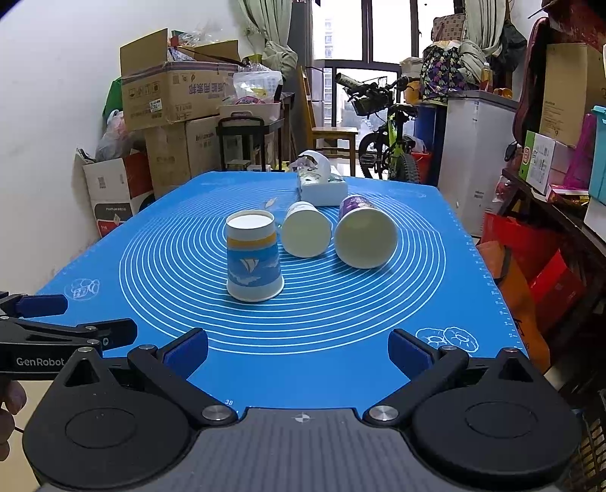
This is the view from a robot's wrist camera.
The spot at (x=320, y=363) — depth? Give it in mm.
Looks like 240 millimeters.

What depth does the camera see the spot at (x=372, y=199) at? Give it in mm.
It's 587 millimeters away.

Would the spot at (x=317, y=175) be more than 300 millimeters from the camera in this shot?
Yes

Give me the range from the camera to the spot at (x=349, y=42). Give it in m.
About 2.347 meters from the camera.

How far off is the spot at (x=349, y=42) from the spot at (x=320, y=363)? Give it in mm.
I'd say 3334 millimeters.

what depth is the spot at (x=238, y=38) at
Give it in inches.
I'd estimate 59.8 inches.

